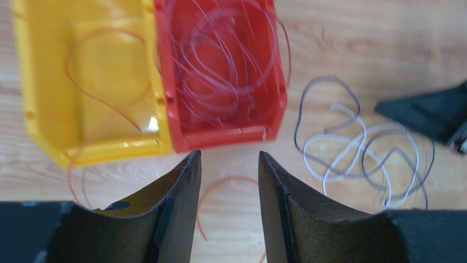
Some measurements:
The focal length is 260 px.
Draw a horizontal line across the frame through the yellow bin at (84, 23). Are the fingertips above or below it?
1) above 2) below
2
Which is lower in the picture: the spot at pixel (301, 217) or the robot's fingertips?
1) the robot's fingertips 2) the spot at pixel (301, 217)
2
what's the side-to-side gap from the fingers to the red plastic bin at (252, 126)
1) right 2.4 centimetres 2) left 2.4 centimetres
1
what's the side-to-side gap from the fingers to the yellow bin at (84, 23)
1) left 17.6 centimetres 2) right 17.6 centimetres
1
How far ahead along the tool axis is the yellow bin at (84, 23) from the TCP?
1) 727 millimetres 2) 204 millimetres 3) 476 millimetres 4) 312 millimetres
2
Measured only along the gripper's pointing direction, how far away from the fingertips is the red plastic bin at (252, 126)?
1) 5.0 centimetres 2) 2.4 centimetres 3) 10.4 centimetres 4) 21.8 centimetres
3
